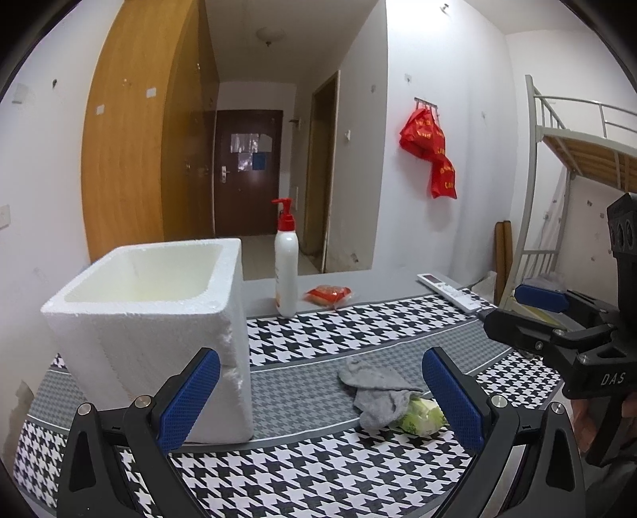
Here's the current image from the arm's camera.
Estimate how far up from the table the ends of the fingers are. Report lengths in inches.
6.0
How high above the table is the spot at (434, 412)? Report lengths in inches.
1.7
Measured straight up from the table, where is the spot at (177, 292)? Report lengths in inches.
3.9
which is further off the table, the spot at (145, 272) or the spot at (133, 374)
spot at (145, 272)
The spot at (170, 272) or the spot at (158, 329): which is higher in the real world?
spot at (158, 329)
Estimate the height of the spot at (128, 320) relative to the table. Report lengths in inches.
6.2
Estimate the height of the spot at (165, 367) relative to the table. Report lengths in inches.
4.6
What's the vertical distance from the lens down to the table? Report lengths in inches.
9.3
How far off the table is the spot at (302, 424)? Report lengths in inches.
0.0
